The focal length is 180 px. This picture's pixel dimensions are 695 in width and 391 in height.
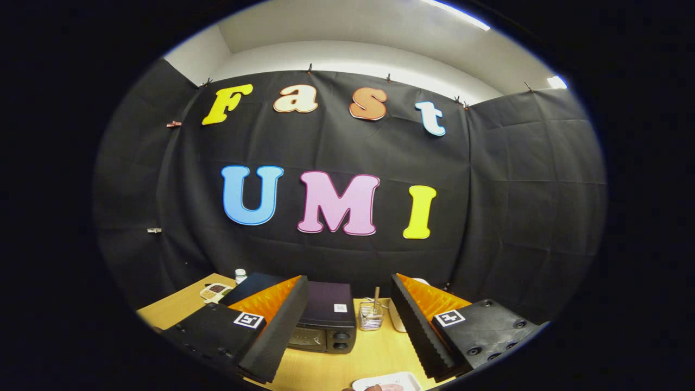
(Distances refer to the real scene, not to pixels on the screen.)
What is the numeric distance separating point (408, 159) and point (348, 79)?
0.650m

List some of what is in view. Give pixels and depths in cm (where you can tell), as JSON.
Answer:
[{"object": "toaster oven", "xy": [326, 320], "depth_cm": 30.5}, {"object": "food tray", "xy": [386, 382]}]

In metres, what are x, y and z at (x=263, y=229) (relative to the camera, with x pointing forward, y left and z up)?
(0.755, 0.418, -0.147)

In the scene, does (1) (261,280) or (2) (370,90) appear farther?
(2) (370,90)

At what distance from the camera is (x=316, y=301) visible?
1.261 feet

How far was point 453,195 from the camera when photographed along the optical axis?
34.86 inches

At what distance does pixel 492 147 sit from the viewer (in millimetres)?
750

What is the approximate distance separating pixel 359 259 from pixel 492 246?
0.747 metres

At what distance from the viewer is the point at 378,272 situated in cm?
82.8

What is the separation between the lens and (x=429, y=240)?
2.845 ft

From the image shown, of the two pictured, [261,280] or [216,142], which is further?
[216,142]

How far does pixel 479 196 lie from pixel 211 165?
4.908ft

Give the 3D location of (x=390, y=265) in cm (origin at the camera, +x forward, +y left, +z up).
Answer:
(83.6, -19.3, -36.7)

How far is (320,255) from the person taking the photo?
791mm

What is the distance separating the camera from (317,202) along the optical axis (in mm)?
788

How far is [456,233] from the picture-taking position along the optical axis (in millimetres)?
897

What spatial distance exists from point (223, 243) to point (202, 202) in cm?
26.9
